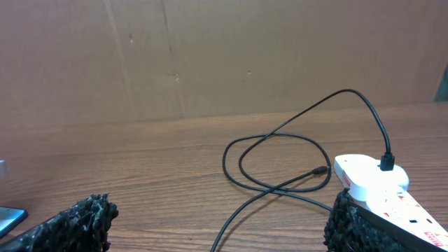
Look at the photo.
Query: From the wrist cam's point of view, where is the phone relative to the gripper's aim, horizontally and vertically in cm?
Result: left: 32.9 centimetres, down: 20.6 centimetres
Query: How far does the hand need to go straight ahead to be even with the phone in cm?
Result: 18.8 centimetres
